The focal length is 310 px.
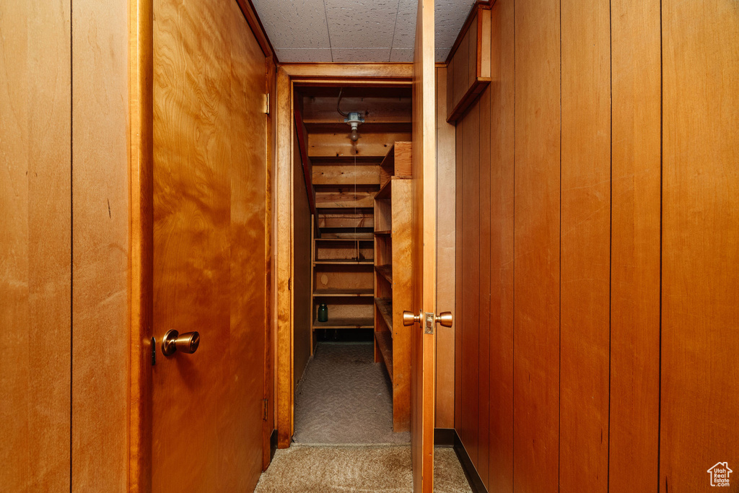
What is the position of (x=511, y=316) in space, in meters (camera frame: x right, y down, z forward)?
(0.54, 0.27, 1.19)

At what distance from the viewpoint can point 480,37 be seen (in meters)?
1.33

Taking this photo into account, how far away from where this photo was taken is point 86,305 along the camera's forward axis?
1.97 feet

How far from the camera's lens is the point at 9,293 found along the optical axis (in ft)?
1.50

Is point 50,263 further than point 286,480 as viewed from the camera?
No

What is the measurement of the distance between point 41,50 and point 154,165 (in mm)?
284

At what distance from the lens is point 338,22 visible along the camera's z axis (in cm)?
149

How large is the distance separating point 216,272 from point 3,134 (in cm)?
69

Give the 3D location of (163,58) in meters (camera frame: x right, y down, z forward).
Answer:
(-0.53, -0.48, 0.80)

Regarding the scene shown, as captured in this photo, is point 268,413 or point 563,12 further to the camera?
point 268,413

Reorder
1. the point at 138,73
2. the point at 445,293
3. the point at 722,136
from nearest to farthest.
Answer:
the point at 722,136 → the point at 138,73 → the point at 445,293

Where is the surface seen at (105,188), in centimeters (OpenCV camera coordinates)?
(-55, -12, 64)

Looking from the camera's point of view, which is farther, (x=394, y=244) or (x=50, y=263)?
(x=394, y=244)

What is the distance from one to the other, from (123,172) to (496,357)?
141 centimetres

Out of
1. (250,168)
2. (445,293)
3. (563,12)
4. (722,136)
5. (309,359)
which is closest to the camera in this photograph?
(722,136)

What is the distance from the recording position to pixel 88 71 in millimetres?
603

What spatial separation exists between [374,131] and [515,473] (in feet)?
9.33

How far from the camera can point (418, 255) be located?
1184mm

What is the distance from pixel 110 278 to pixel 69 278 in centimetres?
10

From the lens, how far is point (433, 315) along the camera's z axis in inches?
37.8

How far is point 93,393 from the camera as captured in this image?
0.62 metres

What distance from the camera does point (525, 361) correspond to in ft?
3.57

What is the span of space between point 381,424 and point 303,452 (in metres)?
0.53
